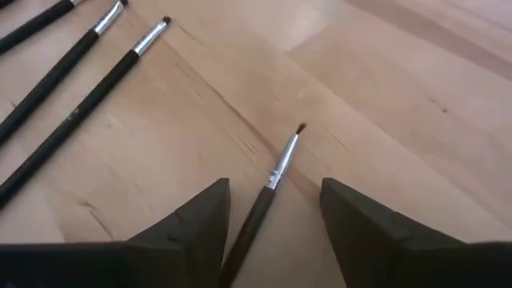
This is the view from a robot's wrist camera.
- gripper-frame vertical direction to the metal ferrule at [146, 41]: Up.
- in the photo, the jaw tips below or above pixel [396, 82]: Below.
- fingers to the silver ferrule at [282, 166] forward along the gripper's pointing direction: 0.8 cm.
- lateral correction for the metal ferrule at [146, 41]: Left.
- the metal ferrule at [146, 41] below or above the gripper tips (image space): Above.
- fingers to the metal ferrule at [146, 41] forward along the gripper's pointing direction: 6.4 cm.
